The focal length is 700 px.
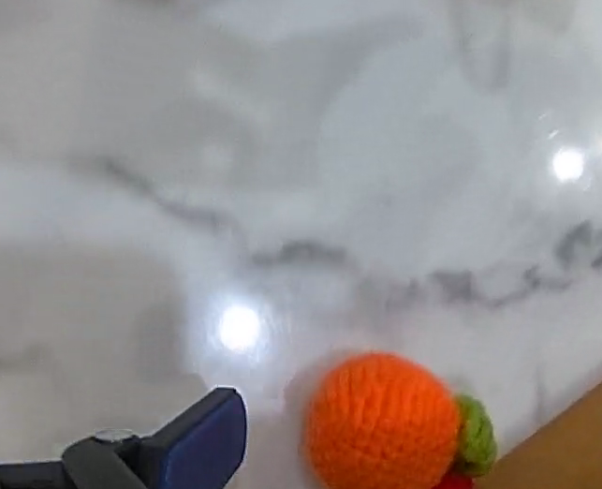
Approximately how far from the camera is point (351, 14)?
9.38 inches

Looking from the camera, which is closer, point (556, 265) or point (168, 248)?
point (168, 248)

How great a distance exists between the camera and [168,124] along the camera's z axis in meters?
0.221

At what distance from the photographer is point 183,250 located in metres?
0.219

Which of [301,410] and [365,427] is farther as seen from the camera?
[301,410]

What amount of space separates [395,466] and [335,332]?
56 mm

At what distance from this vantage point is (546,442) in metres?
0.219

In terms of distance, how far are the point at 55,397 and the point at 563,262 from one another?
18.2cm

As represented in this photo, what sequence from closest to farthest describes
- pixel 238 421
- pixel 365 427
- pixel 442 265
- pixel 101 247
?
1. pixel 238 421
2. pixel 365 427
3. pixel 101 247
4. pixel 442 265

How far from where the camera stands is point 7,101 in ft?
0.691

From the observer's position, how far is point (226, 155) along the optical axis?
0.224 m

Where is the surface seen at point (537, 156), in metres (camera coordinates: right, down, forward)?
(0.087, -0.033, 0.249)

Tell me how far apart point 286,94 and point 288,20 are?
27 mm

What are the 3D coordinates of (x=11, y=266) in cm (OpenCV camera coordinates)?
(-9.1, 0.7, 20.7)

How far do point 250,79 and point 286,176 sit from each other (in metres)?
0.035

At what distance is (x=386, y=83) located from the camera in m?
0.239

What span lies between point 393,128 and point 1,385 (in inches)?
6.08

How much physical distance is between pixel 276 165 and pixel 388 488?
0.349ft

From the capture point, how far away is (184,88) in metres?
0.224

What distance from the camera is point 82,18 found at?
0.218 m

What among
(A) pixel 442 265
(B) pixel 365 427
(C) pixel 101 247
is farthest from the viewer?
(A) pixel 442 265

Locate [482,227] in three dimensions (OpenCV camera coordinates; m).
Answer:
(0.063, -0.006, 0.241)
